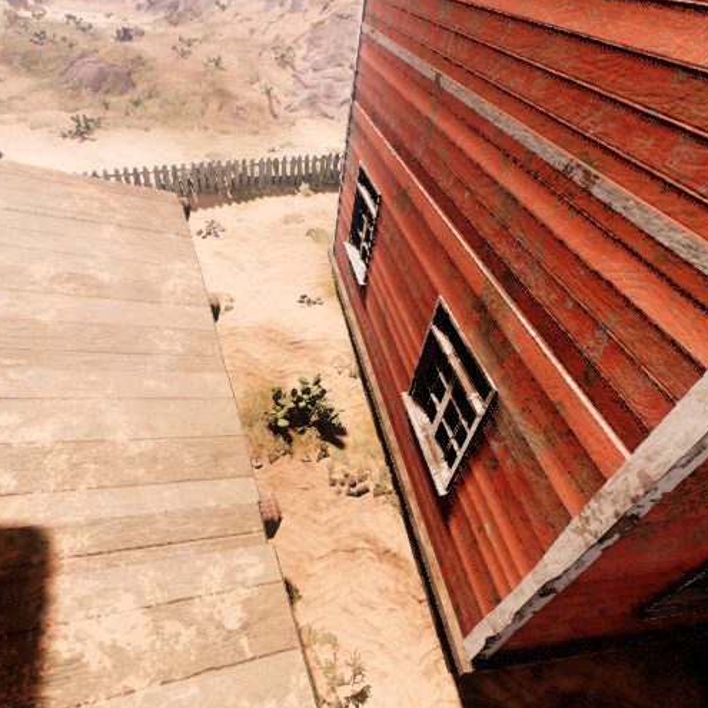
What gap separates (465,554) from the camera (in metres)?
4.41

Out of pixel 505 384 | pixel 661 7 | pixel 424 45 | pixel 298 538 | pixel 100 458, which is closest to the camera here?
pixel 100 458

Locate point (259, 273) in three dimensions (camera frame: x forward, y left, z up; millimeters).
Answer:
(10889, 2278, 1883)

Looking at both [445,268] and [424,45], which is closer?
[445,268]

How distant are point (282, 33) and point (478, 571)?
2449cm

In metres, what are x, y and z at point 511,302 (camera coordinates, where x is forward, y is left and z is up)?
(3.69, -1.22, 0.39)

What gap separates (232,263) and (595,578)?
32.3ft

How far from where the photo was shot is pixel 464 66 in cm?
437

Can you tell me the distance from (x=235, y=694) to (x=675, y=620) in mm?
4997

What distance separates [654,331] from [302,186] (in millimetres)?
12819

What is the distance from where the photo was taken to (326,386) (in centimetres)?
828

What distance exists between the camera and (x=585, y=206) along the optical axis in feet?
9.54

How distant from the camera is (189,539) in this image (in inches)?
80.9

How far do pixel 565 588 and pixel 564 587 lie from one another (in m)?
0.15

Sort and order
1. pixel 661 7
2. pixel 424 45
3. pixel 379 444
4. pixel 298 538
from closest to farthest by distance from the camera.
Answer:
pixel 661 7
pixel 424 45
pixel 298 538
pixel 379 444

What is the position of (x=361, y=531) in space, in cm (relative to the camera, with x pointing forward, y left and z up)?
(621, -8, -246)

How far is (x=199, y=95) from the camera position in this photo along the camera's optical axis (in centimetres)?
1860

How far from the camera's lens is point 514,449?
3.62 metres

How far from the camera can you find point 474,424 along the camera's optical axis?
13.6 ft

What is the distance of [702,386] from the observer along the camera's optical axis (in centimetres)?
217

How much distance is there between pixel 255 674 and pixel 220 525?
2.19 ft

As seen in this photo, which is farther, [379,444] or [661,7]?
[379,444]

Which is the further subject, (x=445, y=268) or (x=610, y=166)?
(x=445, y=268)
